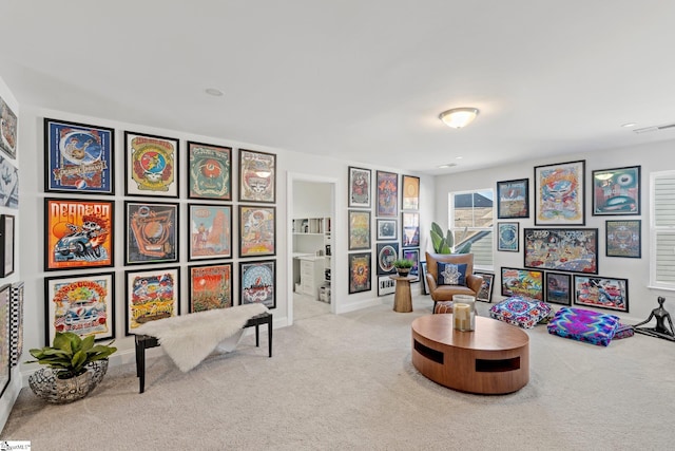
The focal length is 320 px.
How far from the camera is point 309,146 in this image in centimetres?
420

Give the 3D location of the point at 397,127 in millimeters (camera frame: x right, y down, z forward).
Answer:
(642, -1056, 3420)

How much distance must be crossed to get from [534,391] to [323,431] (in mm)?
1758

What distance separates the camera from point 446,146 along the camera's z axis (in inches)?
166

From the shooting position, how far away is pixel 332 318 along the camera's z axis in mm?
4727

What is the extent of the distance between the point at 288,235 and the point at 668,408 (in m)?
3.90

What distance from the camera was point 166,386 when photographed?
2.71 metres

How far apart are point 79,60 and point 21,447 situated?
95.2 inches

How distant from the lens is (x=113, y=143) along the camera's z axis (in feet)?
10.3

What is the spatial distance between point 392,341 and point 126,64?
11.7ft

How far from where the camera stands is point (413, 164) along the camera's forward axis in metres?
5.43

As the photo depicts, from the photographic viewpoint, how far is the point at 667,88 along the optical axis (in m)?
2.44

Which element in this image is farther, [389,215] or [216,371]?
[389,215]

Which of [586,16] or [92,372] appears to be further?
[92,372]

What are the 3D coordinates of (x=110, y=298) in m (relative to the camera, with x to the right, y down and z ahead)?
(-2.22, 0.71, 3.10)

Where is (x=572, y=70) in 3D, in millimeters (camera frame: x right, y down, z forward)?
(1594, -1053, 2156)

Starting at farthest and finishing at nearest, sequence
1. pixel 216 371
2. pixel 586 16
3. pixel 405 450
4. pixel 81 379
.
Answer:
pixel 216 371 → pixel 81 379 → pixel 405 450 → pixel 586 16

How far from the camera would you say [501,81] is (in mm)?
2340

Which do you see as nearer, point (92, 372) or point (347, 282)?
point (92, 372)

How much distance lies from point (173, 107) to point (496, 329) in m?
3.62

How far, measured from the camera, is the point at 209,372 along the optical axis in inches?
117

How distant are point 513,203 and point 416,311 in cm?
244

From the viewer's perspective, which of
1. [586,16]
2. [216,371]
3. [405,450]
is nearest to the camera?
[586,16]
